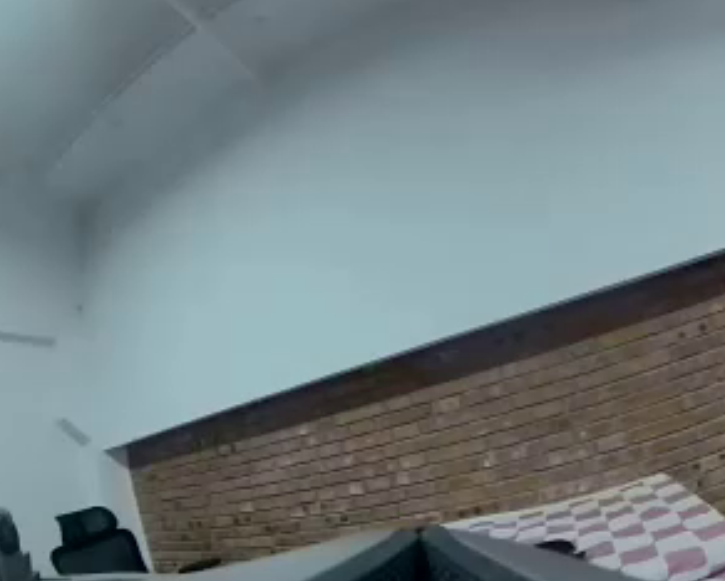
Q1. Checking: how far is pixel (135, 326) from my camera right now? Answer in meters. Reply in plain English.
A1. Pixel (135, 326) sits 2.23 metres from the camera.

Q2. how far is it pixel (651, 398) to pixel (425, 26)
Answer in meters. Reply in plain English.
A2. A straight line from pixel (651, 398) to pixel (425, 26) would be 1.87 metres long.

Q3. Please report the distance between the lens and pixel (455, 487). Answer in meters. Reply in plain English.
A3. The camera's distance to pixel (455, 487) comes out to 1.25 metres.

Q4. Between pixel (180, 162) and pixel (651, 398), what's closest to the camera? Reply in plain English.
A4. Measured from the camera, the closer of pixel (180, 162) and pixel (651, 398) is pixel (651, 398).

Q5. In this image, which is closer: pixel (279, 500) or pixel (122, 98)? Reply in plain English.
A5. Comparing pixel (279, 500) and pixel (122, 98), the smaller distance from the camera belongs to pixel (279, 500).

